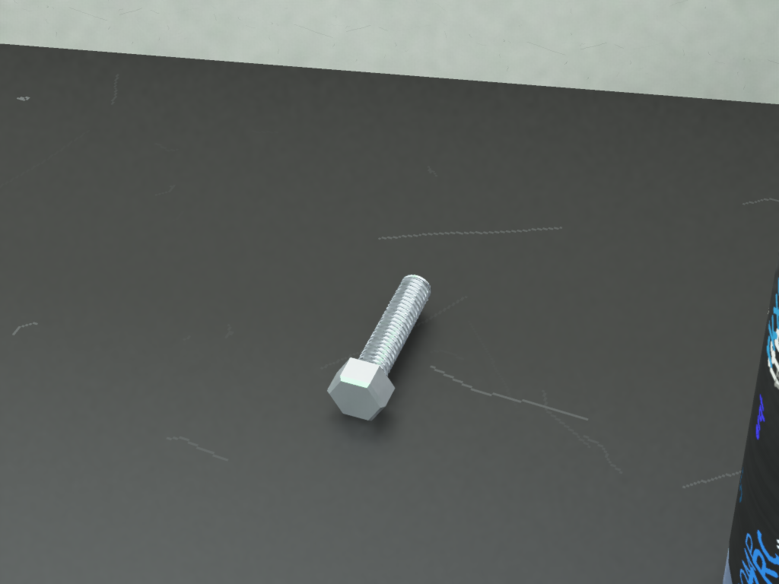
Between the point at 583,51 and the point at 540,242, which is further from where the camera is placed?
the point at 583,51

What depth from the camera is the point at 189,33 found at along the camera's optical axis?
0.515m

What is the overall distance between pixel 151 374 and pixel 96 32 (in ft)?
0.434

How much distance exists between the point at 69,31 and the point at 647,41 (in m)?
0.164

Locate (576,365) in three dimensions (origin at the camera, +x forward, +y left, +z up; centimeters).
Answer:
(43.0, -4.4, -1.7)

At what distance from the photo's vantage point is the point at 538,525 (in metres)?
0.396

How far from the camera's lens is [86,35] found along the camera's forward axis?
52.2 cm

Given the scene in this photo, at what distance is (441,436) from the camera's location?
41.5cm

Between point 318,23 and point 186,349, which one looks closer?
point 186,349

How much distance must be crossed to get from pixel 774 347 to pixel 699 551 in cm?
8.6

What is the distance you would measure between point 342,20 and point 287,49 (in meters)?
0.020

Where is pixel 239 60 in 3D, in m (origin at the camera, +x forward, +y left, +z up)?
(0.519, 0.043, 0.066)

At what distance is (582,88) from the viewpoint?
1.664 ft

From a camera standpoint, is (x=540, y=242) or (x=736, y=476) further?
(x=540, y=242)

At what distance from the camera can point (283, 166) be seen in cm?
48.6

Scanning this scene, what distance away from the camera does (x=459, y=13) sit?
49.6 centimetres

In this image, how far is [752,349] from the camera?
1.420 feet
